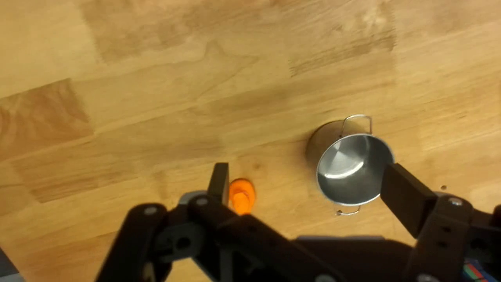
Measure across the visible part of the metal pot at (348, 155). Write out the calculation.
Actual size ≈ 11.1 cm
Opposite edges: (326, 123), (374, 199)
Apparent size = √((374 − 326)² + (199 − 123)²) = 90 px
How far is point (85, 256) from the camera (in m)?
0.45
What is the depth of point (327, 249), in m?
0.09
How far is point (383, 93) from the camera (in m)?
0.37
